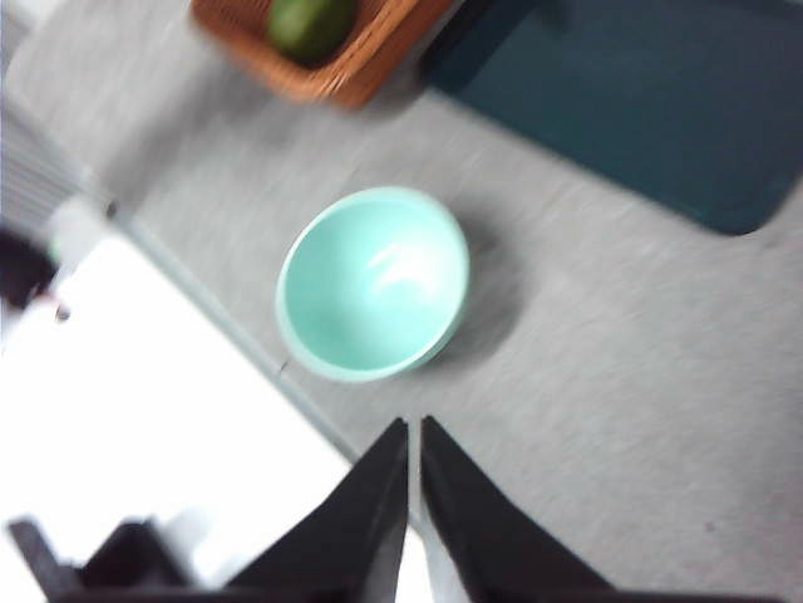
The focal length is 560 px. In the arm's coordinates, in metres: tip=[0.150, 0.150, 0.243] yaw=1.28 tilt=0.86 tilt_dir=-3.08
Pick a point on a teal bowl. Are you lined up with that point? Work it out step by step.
Teal bowl: at (372, 292)
Going straight down, the gripper lands at: (558, 507)
Error right in the picture ≈ -0.108 m
Error up in the picture ≈ 0.139 m
Picture right, in the arm's axes = (cos(yaw), sin(yaw)) = (cos(1.28), sin(1.28)) = (0.287, 0.958)
Picture up, in the arm's axes = (-sin(yaw), cos(yaw)) = (-0.958, 0.287)
Move = error right × picture right + error up × picture up = -0.108 × (0.287, 0.958) + 0.139 × (-0.958, 0.287) = (-0.164, -0.064) m
New position = tip + move = (0.150, 0.150) + (-0.164, -0.064) = (-0.014, 0.086) m
Length of the move = √((-0.164)² + (-0.064)²) = 0.176 m
Lined up (within 0.02 m)? 0.176 ≥ 0.02, so no
